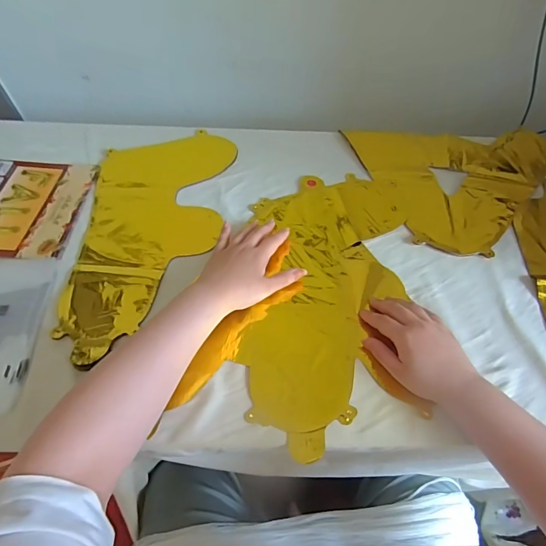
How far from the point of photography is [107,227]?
0.623 meters

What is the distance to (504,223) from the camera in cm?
58.1

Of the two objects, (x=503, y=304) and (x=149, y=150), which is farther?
(x=149, y=150)

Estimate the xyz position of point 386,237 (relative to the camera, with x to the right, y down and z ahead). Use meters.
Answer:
(0.175, -0.052, 0.577)

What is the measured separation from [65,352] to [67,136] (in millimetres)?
444

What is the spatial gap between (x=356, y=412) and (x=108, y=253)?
1.338ft

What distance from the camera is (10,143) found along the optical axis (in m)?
0.759

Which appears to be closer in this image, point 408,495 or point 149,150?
point 408,495

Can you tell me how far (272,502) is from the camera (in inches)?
39.75

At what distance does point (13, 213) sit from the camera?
2.108 ft

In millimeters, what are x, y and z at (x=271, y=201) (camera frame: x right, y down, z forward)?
(3, -111, 635)

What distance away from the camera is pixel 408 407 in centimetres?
42.7

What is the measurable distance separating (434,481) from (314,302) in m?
0.340

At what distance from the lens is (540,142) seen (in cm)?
70.2

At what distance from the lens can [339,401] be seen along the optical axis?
1.437ft

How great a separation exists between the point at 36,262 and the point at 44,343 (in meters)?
0.128

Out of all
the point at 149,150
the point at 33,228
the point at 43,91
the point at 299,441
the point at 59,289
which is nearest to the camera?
the point at 299,441

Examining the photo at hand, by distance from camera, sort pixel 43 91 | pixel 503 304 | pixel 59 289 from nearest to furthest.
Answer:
1. pixel 503 304
2. pixel 59 289
3. pixel 43 91

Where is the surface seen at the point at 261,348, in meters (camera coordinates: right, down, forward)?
(-0.010, 0.096, 0.487)

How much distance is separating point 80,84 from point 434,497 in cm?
114.8

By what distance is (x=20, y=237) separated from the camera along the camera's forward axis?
0.613 metres

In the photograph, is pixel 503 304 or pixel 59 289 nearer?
pixel 503 304

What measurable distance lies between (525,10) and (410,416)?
738mm
